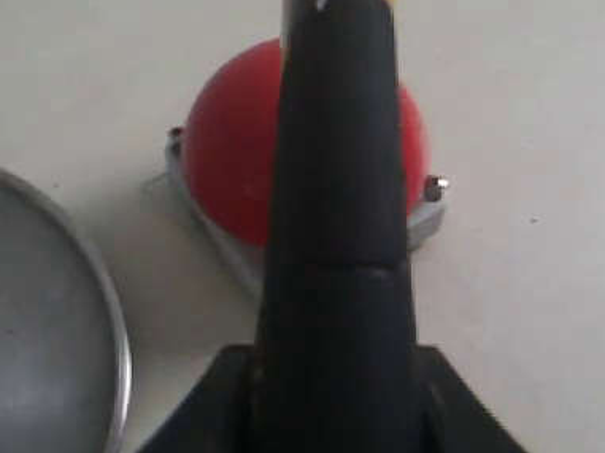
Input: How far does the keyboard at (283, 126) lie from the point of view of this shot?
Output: Keyboard not found.
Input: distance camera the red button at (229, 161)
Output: 259 millimeters.
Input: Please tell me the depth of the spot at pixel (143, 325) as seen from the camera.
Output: 287 millimeters.
